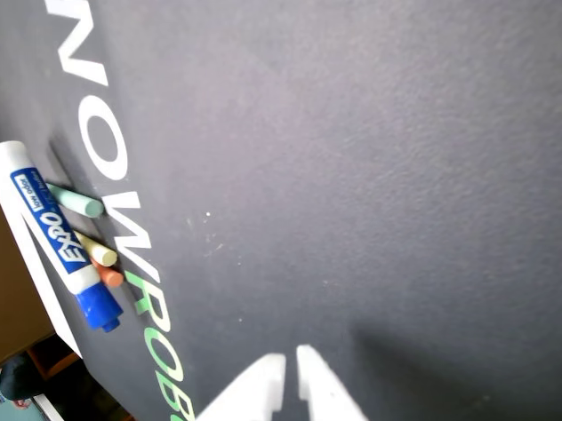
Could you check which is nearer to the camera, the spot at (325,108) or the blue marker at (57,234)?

the spot at (325,108)

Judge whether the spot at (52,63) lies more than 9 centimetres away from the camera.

yes

